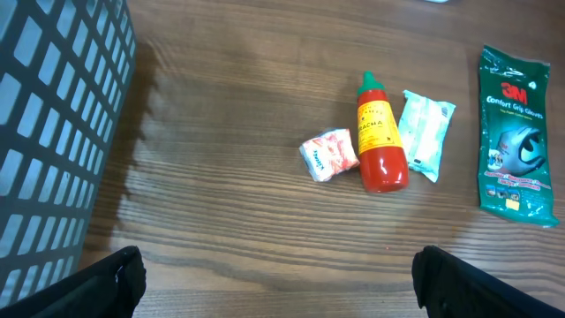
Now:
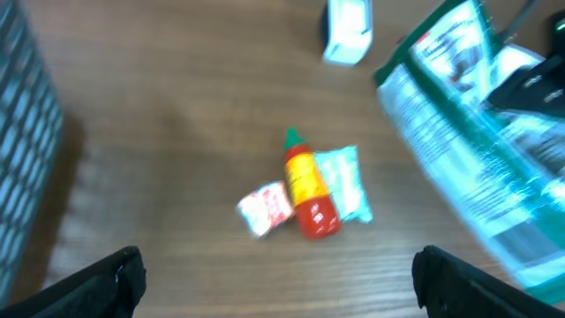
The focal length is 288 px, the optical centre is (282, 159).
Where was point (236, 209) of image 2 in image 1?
[298, 152]
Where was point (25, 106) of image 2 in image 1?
[104, 22]
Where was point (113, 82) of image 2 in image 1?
[182, 12]
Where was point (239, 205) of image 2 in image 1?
[302, 148]
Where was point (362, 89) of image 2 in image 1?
[449, 33]
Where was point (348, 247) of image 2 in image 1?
[412, 206]
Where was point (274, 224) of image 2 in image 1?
[336, 171]
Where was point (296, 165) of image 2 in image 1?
[368, 111]
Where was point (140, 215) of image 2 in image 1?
[205, 148]
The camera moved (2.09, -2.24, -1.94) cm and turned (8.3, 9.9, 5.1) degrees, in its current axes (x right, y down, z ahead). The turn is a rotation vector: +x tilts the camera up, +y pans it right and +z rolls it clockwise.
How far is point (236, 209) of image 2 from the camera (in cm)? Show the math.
Same point in image 1: (298, 152)
Lens distortion: small
With the camera's turn undone = (298, 152) rotated by (-8.3, -9.9, -5.1) degrees = (249, 195)
Disparity in y = 195 - 209 = -14 px
Pixels from centre = 195 - 159 = 36 px
Depth = (focal length * move down - pixels from centre * move ahead) / disparity = (288 * (-2.24) - 36 * (-1.94)) / (-14) = (-645.12 - (-69.84)) / (-14) = -575.28 / (-14) = 41.1 cm
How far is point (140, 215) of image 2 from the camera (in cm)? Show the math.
Same point in image 1: (205, 148)
Lens distortion: small
With the camera's turn undone = (205, 148) rotated by (-8.3, -9.9, -5.1) degrees = (149, 200)
Disparity in y = 200 - 215 = -15 px
Pixels from centre = 200 - 159 = 41 px
Depth = (focal length * move down - pixels from centre * move ahead) / disparity = (288 * (-2.24) - 41 * (-1.94)) / (-15) = (-645.12 - (-79.54)) / (-15) = -565.58 / (-15) = 37.7 cm
